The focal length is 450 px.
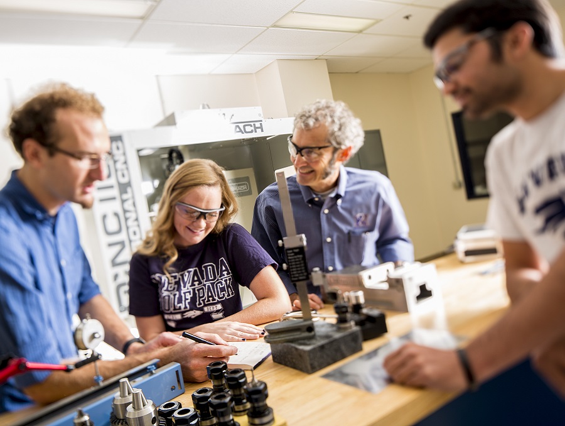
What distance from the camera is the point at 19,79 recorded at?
137cm

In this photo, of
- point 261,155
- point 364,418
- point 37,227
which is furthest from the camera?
point 261,155

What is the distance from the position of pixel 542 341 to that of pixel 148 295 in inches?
51.5

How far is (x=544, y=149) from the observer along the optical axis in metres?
0.89

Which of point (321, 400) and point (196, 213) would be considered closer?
point (321, 400)

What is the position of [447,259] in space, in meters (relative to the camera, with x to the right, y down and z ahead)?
(0.49, 0.14, 1.35)

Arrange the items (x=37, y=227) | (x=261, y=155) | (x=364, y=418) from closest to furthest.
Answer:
1. (x=364, y=418)
2. (x=37, y=227)
3. (x=261, y=155)

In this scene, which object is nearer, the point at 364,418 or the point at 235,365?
the point at 364,418

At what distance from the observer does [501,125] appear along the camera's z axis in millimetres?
1010

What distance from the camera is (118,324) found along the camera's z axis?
5.29 ft

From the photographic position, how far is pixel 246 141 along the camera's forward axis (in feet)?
5.42

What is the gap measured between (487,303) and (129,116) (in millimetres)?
1206

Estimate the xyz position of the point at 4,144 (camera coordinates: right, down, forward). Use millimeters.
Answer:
(-823, -204, 1335)

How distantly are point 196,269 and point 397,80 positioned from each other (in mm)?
1013

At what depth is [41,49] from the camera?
4.41ft

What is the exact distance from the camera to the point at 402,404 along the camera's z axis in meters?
1.09

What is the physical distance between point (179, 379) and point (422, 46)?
130 cm

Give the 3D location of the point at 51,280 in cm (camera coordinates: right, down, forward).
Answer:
(-72, 21, 141)

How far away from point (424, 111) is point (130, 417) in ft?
4.10

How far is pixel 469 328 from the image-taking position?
108 centimetres

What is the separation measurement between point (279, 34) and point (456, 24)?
29.1 inches

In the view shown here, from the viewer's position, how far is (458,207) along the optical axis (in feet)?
4.30
